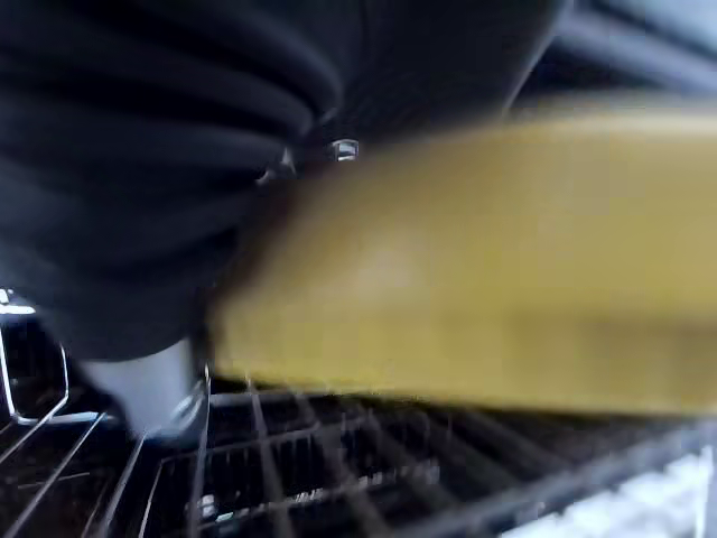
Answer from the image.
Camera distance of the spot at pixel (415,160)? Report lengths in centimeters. 8.1 centimetres.
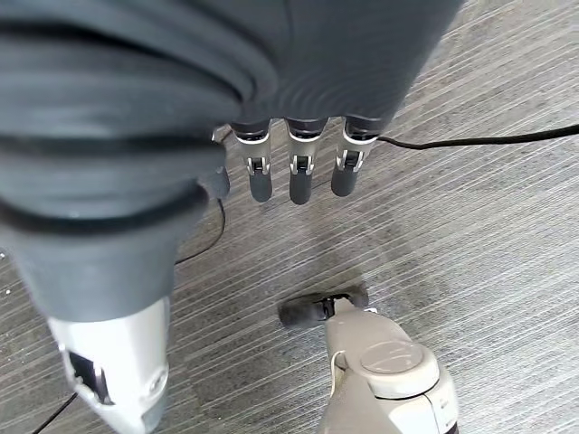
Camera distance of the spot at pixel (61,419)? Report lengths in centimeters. 68.7 centimetres.
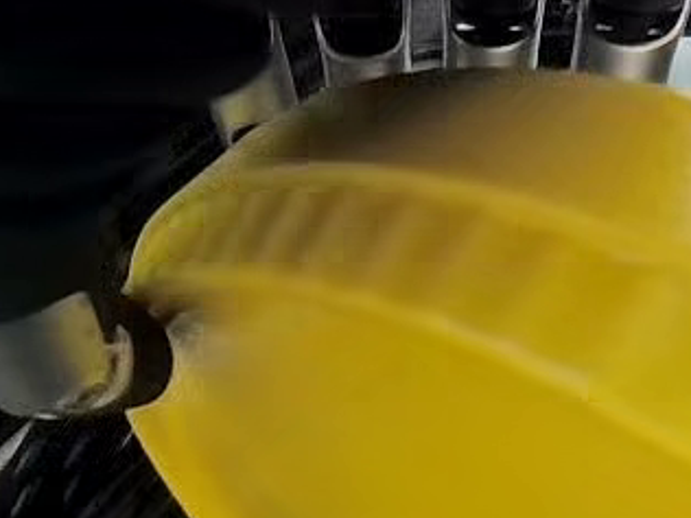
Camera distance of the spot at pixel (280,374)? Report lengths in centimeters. 14.0 centimetres.
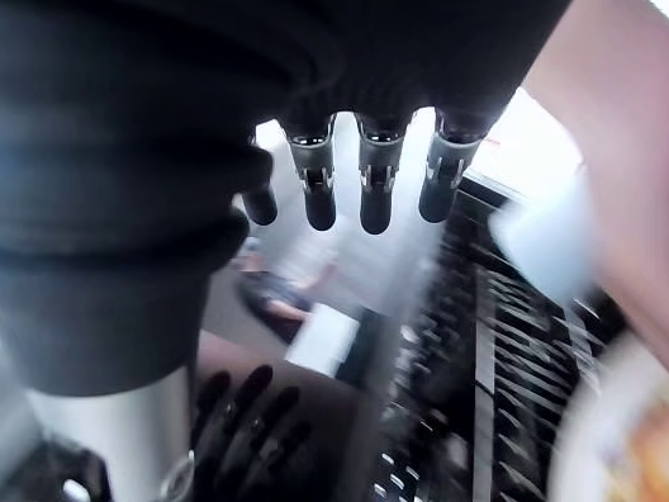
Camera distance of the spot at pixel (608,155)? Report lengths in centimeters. 14.9 centimetres.
